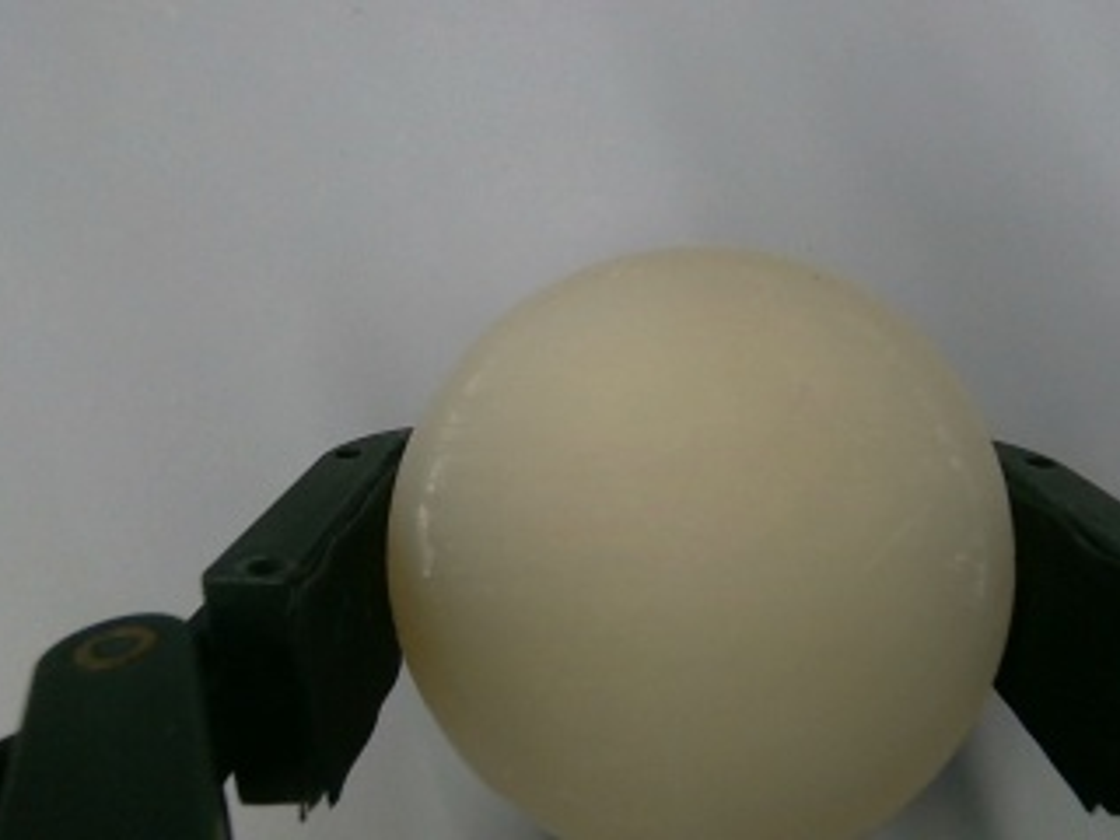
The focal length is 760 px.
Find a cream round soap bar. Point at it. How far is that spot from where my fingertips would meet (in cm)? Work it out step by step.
Where the fingertips would meet: at (664, 463), depth ≈ 11.2 cm
Cream round soap bar: at (701, 530), depth ≈ 7.4 cm
Ahead = object depth − fingertip depth = 7.4 − 11.2 = -3.8 cm
Right of the fingertips ≈ 0.1 cm
Down from the fingertips ≈ 0.4 cm
Straight-line distance = √(ahead² + right² + down²) = √((-3.8)² + 0.1² + 0.4²) = 3.8 cm
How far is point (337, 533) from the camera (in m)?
0.073
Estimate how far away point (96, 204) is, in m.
0.119
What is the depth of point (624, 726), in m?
0.074
